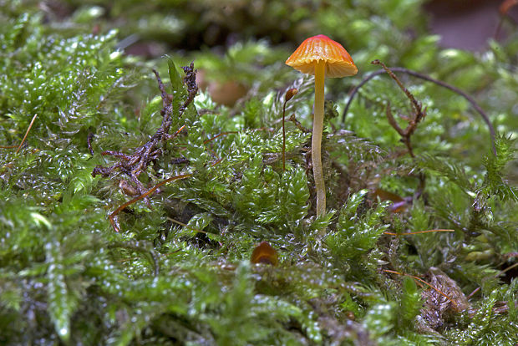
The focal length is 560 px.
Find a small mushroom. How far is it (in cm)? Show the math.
Position in the image: (321, 67)
Opposite edges: (317, 214), (322, 35)
Size in the image = √((322 - 317)² + (214 - 35)²) = 179 px
Real size ≈ 3.8 cm
Distance from the camera = focal length · real size / size in the image = 560 · 3.8 / 179 = 11.9 cm
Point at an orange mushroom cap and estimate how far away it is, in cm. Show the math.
Position in the image: (323, 53)
Opposite edges: (293, 52), (355, 65)
Size in the image = √((355 - 293)² + (65 - 52)²) = 63 px
Real size ≈ 1.3 cm
Distance from the camera = focal length · real size / size in the image = 560 · 1.3 / 63 = 11.6 cm
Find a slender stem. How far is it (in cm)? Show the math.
Position in the image: (317, 137)
Opposite edges: (319, 60), (319, 216)
Size in the image = 216 - 60 = 156 px
Real size ≈ 3.4 cm
Distance from the camera = focal length · real size / size in the image = 560 · 3.4 / 156 = 12.2 cm
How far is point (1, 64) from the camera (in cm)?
15.5
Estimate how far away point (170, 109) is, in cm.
12.7
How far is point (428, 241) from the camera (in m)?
0.13
